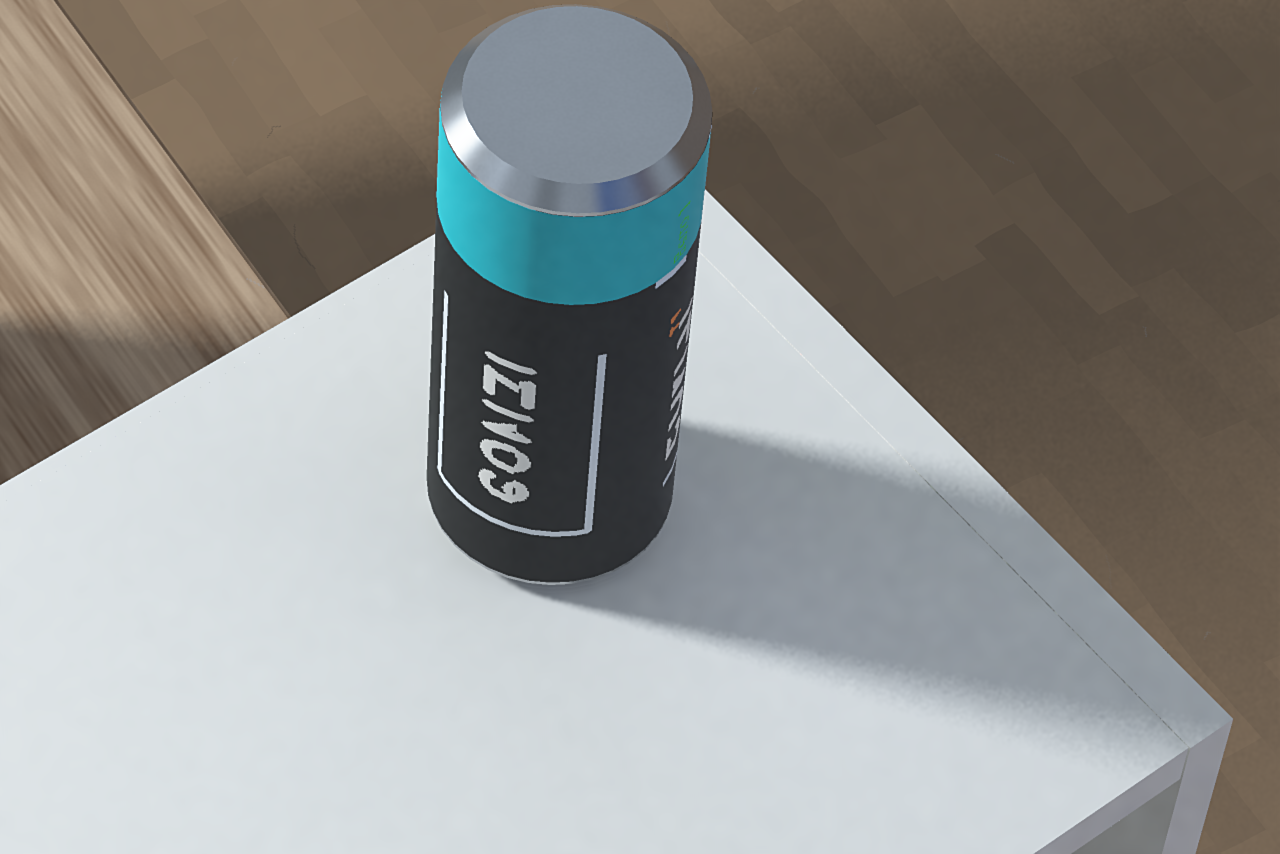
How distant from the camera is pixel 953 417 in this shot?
2.330 m

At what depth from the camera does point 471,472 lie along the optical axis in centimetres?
102.7

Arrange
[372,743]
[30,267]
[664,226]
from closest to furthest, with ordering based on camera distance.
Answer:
[664,226], [372,743], [30,267]

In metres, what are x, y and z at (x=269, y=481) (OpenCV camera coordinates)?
(-0.080, 0.012, 1.066)

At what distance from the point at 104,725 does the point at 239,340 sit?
1.807 feet

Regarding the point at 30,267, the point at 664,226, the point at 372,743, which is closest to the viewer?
the point at 664,226

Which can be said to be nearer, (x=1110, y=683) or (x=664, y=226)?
(x=664, y=226)

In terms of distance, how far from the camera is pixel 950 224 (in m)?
2.399

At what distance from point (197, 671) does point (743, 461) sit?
0.425 ft

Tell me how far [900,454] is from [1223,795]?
1.164m

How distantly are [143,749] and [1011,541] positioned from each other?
0.632 feet

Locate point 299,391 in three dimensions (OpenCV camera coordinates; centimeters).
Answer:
(-7.4, -0.8, 108.0)

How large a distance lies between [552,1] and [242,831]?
4.877 feet

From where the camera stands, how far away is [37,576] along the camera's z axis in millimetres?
1048

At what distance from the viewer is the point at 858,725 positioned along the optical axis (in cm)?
103.7

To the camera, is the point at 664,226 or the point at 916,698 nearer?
the point at 664,226

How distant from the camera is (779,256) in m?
2.382

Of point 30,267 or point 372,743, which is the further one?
point 30,267

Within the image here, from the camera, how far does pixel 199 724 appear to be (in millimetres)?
1028

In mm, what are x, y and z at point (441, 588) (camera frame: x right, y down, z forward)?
(-42, 34, 1052)

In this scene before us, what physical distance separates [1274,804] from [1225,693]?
0.061m

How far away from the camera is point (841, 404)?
1087mm

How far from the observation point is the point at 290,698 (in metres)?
1.033
